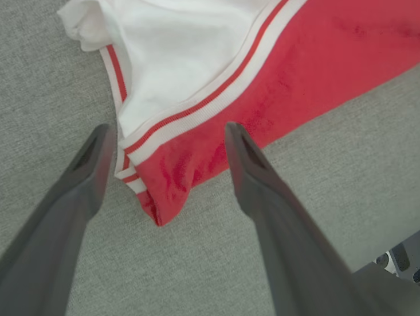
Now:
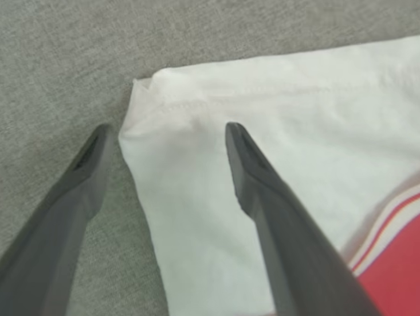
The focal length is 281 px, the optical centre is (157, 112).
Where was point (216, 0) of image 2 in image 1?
out of view
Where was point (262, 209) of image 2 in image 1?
on the gripper
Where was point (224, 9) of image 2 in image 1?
out of view
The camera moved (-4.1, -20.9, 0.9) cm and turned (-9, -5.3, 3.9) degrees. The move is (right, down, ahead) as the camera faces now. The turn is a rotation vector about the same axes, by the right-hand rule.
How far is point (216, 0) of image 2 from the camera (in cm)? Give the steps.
Same point in image 1: out of view, so can't triangulate
Depth by eye ≈ 10.5 cm
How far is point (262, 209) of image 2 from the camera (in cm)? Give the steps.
Same point in image 1: it moves with the camera, so can't triangulate
Depth by eye ≈ 7.6 cm
